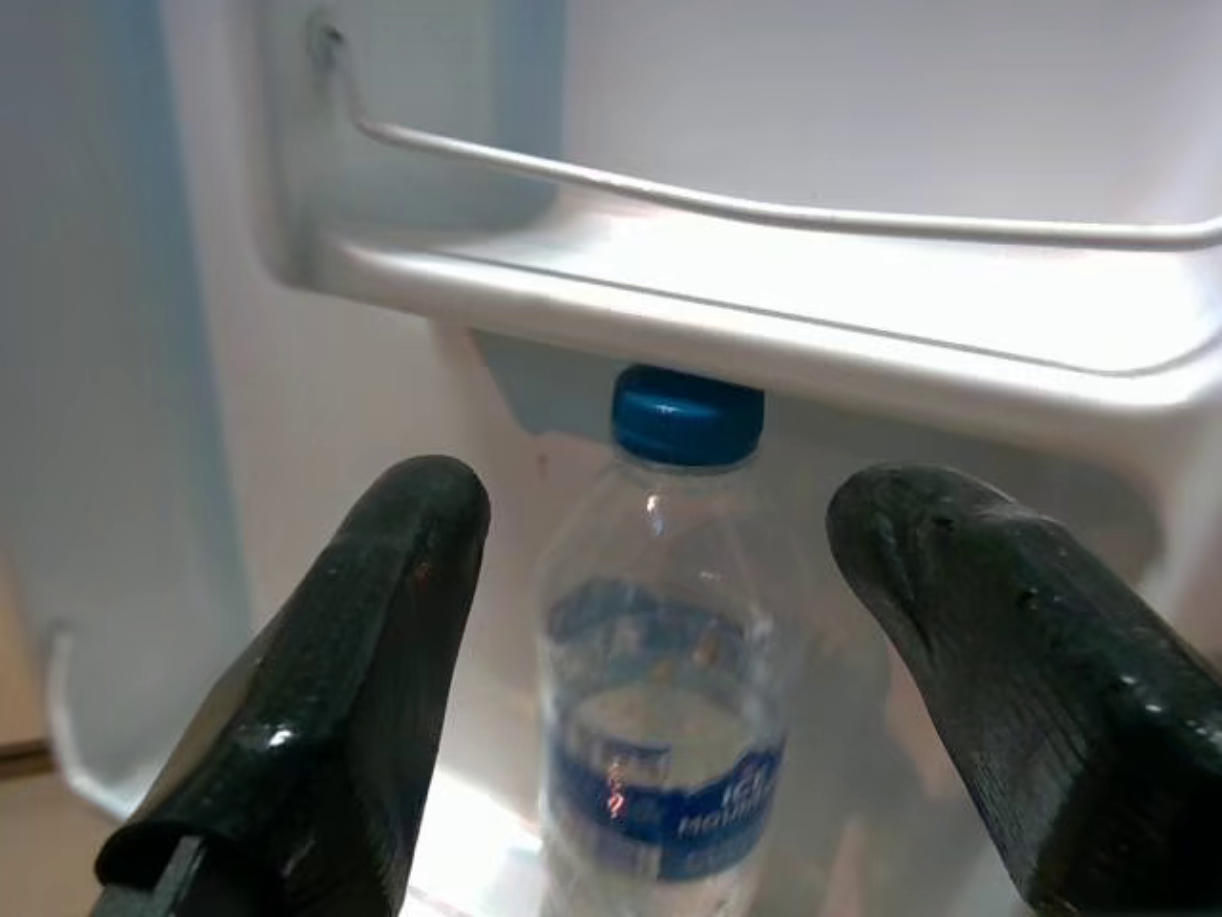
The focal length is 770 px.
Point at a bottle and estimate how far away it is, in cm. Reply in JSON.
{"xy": [669, 629], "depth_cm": 15.5}
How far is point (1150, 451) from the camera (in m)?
0.11
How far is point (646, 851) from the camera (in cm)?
17.2
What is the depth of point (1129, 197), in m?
0.14
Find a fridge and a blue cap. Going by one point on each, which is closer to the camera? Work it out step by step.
Fridge: pixel (319, 243), depth ≈ 16.2 cm
Blue cap: pixel (673, 419), depth ≈ 14.1 cm
Compare the depths: 14.1 < 16.2
Answer: blue cap
